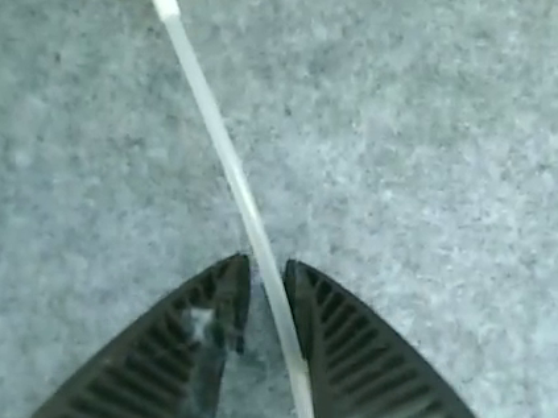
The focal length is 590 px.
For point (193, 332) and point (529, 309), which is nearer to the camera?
point (193, 332)

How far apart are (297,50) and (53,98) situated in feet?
0.17

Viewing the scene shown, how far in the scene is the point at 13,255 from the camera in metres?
0.12

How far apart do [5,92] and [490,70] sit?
0.334ft

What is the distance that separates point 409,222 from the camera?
12.7 centimetres

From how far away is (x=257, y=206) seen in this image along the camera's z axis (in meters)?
0.12

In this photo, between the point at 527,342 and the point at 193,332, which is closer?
the point at 193,332

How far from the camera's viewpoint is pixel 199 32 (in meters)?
0.12

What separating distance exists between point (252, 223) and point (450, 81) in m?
0.05

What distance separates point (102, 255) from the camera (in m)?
0.12

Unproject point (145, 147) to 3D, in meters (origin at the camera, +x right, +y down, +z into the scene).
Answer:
(-0.027, -0.013, 0.122)

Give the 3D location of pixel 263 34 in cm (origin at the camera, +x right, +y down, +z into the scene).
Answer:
(-0.3, -3.7, 12.4)

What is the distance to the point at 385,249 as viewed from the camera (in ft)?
0.42

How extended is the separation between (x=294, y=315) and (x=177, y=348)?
2.3cm

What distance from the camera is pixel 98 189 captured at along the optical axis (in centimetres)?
12.1

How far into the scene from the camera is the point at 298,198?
0.12 meters

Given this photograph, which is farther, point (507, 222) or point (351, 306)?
point (507, 222)

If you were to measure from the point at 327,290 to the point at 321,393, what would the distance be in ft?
0.08

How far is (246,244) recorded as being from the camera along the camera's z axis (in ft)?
0.41

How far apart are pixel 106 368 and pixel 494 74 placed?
3.88 inches

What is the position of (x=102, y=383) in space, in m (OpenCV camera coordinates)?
(-0.026, 0.025, 0.090)
